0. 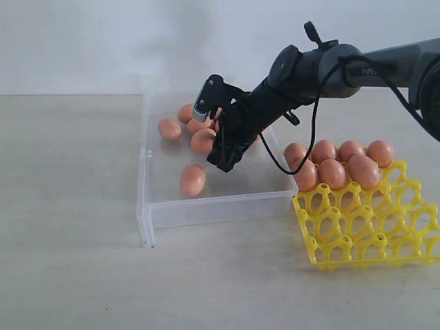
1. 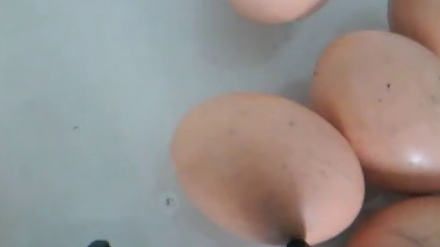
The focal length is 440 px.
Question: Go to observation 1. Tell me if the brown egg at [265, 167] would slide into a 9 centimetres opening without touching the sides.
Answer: yes

